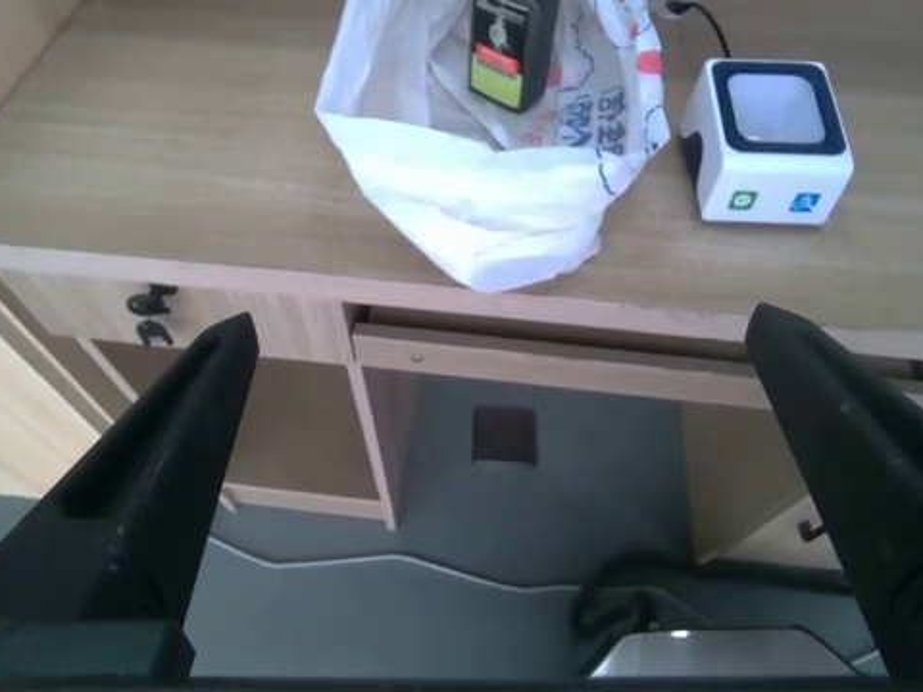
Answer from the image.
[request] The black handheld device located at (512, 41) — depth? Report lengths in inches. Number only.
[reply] 18.9
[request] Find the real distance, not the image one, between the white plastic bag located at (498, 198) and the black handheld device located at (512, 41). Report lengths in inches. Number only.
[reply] 6.5
